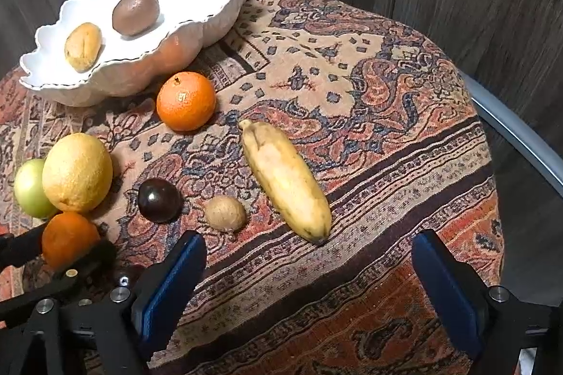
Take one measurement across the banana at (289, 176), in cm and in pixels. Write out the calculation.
Actual size ≈ 2.8 cm
Opposite edges: (265, 192), (306, 165)
Apparent size = √((306 − 265)² + (192 − 165)²) = 49 px
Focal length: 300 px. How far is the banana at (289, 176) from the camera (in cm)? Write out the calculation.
Distance from the camera = focal length × actual size / apparent size = 300 × 2.8 / 49 = 17.1 cm
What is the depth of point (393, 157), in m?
0.197
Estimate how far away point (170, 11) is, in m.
0.320
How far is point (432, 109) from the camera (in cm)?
22.3
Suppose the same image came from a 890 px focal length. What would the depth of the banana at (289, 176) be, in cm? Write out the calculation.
Distance from the camera = focal length × actual size / apparent size = 890 × 2.8 / 49 = 50.9 cm
